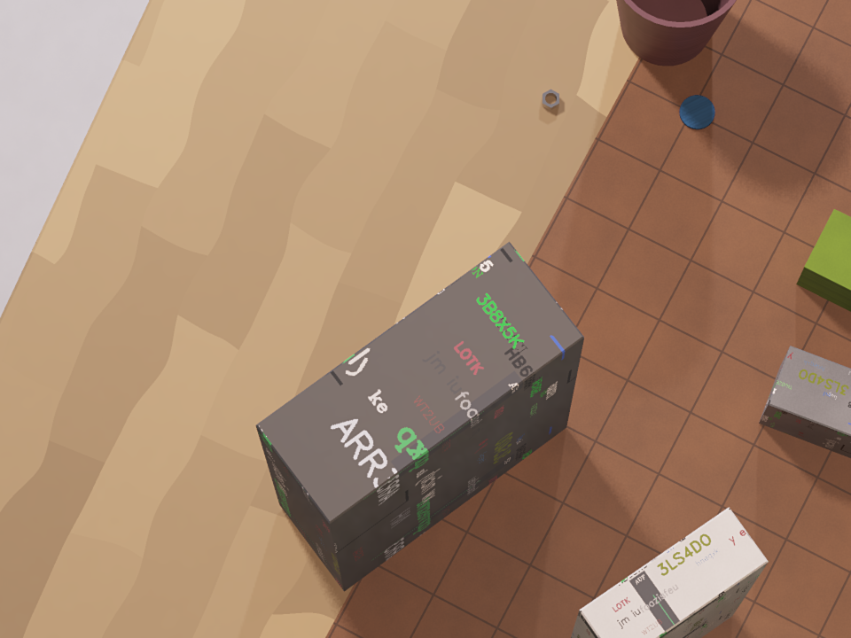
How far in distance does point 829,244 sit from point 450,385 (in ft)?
0.96

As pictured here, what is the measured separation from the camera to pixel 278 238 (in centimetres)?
161.6

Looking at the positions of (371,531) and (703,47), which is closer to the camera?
(371,531)

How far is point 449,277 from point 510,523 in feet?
0.47

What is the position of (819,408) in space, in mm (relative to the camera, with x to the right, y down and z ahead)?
(209, 47, 1539)

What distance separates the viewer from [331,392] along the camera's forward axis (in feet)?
4.52

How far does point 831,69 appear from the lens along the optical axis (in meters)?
1.64

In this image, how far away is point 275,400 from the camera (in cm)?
159.3

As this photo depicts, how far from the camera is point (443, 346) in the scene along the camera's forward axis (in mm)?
1383

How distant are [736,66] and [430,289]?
216 mm

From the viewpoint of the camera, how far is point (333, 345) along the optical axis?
160.0 centimetres

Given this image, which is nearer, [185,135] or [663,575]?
[663,575]

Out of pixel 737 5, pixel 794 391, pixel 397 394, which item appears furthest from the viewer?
pixel 737 5

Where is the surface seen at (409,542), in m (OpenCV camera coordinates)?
(-0.008, 0.121, 1.569)

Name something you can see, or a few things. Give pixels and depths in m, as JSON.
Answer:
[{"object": "nut", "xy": [555, 96], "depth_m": 1.632}]

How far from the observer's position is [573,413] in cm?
158.8

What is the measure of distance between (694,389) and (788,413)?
6.9 cm

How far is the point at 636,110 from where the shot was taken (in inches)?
64.21
